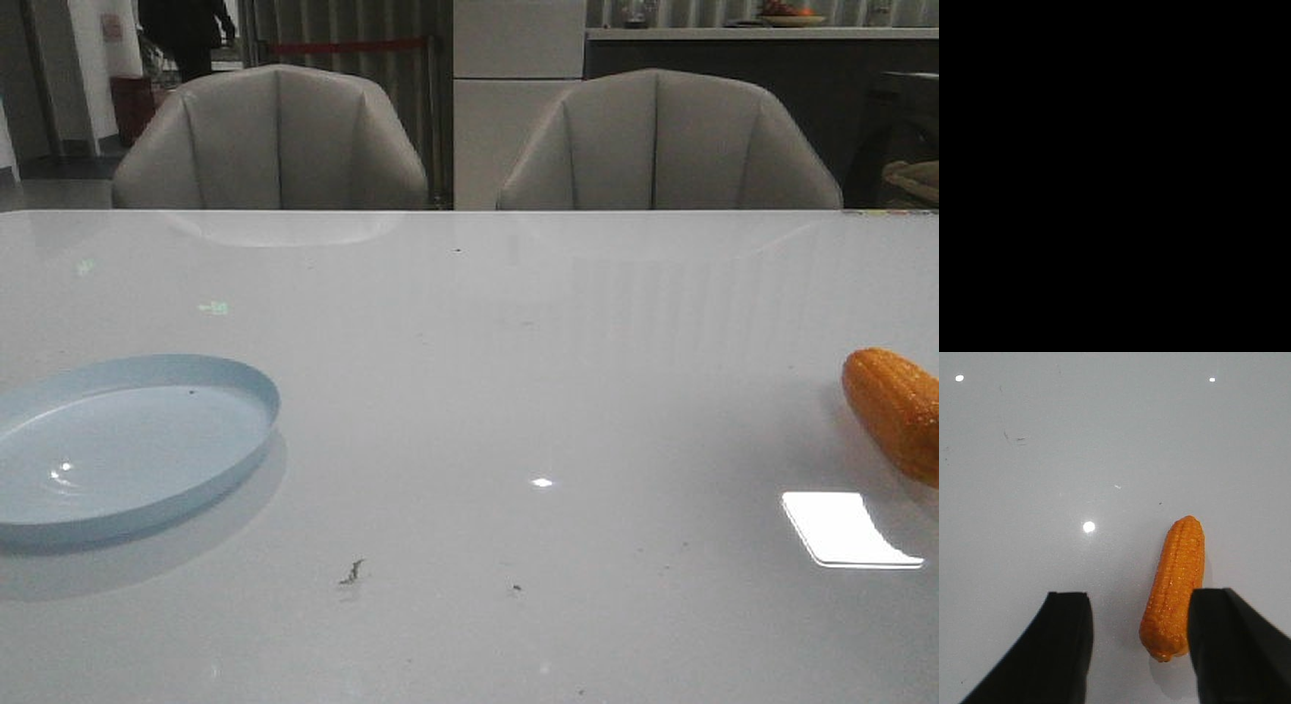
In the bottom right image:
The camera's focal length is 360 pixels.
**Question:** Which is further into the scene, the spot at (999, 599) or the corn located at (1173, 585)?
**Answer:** The spot at (999, 599) is deeper.

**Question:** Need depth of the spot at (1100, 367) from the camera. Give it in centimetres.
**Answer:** Its depth is about 51.8 centimetres.

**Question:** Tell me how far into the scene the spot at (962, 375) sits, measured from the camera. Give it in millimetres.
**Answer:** The spot at (962, 375) sits about 533 millimetres away.

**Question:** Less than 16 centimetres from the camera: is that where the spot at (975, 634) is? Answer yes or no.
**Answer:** no

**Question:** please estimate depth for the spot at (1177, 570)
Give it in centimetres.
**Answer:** 30.7 centimetres, roughly.

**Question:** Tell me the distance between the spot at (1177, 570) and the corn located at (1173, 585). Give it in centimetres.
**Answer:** That's roughly 1.5 centimetres.

